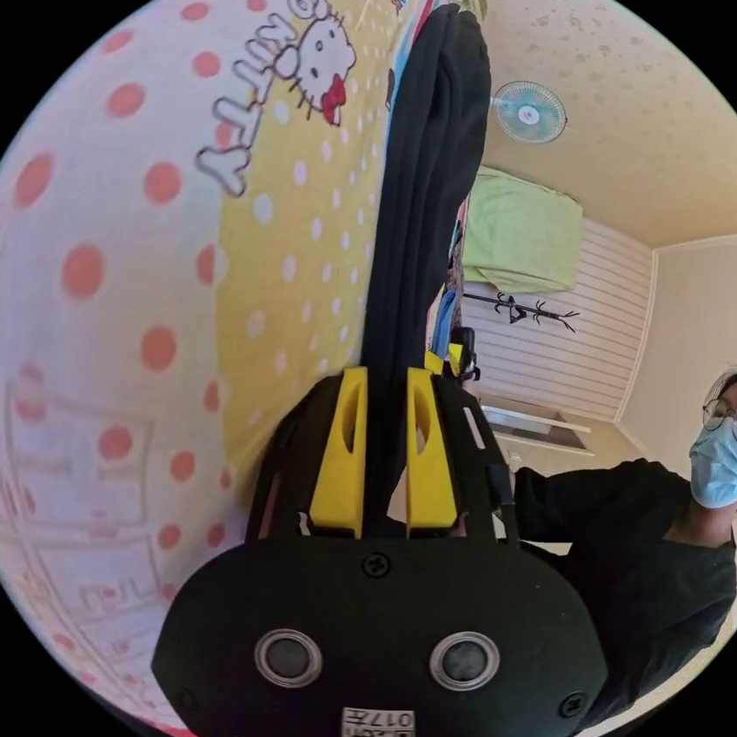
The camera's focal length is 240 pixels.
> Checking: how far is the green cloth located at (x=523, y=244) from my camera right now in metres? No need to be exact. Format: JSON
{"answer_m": 1.5}
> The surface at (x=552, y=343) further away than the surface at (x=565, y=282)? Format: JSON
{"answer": true}
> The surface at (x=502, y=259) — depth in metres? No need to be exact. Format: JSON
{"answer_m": 1.6}
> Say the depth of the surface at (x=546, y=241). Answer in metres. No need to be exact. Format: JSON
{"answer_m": 1.5}
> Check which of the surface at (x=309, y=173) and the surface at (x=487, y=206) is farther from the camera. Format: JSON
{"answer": "surface at (x=487, y=206)"}
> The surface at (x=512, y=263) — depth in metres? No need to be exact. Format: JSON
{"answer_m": 1.6}
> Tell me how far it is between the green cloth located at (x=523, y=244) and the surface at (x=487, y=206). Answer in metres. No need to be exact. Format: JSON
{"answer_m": 0.4}
